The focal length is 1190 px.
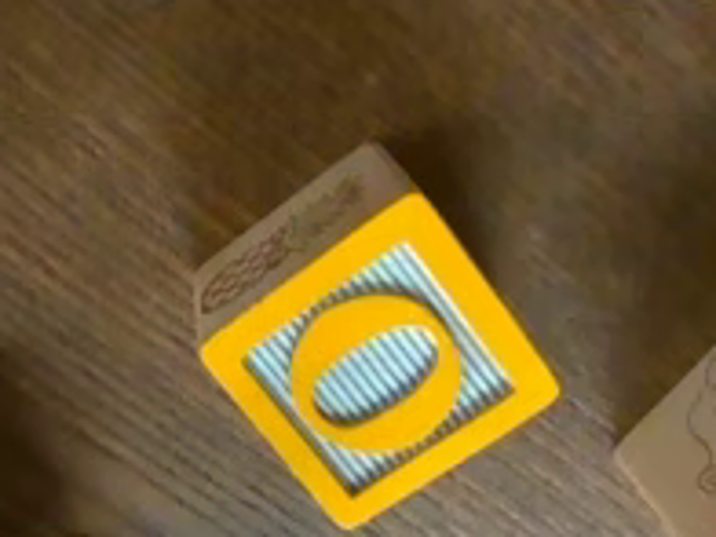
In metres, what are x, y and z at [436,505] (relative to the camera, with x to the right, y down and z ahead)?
(0.011, 0.035, 0.177)

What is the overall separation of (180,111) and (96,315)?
0.099 feet

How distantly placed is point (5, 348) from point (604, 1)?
0.289 feet

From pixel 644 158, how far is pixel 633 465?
41 millimetres

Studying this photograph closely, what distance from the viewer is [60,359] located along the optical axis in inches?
6.43

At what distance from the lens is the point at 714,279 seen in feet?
0.566

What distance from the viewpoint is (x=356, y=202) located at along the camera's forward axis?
141mm

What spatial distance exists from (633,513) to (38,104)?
0.336 ft

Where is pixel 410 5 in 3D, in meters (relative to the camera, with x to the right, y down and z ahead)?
(0.005, -0.032, 0.157)

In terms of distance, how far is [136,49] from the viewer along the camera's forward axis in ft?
0.503

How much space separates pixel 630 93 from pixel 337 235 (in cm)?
4.8

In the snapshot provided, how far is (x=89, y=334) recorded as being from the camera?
6.42 inches

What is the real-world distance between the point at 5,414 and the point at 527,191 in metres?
0.077

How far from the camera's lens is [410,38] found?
0.519ft

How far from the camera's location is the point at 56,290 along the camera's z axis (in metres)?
0.160

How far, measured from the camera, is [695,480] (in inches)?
6.29

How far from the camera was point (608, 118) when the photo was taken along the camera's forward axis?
0.164 meters

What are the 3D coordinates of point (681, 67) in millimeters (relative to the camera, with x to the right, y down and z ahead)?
(38, -24, 164)
